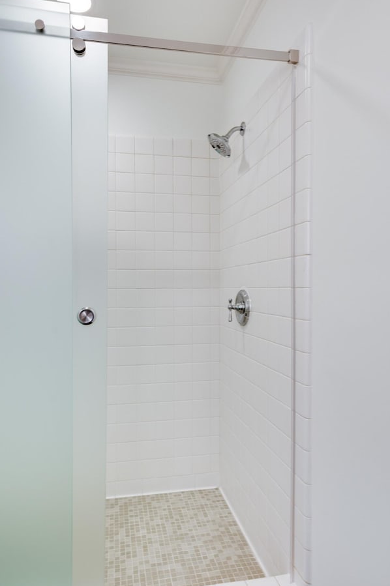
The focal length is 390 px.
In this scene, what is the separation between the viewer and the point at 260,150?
66.5 inches

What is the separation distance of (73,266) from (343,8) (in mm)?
1067

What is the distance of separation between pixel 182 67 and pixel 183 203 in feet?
2.56

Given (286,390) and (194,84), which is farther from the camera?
(194,84)

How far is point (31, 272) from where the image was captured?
1.16 metres

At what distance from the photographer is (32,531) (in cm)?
116

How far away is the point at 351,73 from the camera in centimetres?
104

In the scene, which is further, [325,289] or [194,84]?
[194,84]

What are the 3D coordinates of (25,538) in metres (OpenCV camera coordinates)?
(-0.50, 0.72, 1.16)

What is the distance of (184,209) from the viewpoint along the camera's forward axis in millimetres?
2294

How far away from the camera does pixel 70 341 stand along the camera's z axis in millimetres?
1196

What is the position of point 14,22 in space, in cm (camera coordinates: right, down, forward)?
(-54, -82, 115)

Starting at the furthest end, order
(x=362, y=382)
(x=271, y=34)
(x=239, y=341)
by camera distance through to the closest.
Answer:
(x=239, y=341)
(x=271, y=34)
(x=362, y=382)

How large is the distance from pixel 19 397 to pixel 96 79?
1006mm

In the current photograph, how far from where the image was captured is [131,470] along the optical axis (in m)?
2.24

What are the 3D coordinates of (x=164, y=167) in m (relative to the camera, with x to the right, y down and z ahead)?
(-0.18, -0.74, 2.26)

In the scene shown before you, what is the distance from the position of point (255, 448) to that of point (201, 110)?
1.90 metres

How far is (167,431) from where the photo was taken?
2299 millimetres

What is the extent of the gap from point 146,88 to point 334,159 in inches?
60.3

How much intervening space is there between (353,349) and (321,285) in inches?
9.1

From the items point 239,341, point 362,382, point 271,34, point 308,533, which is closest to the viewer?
point 362,382

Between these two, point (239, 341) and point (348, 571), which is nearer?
point (348, 571)

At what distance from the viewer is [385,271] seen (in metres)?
0.93
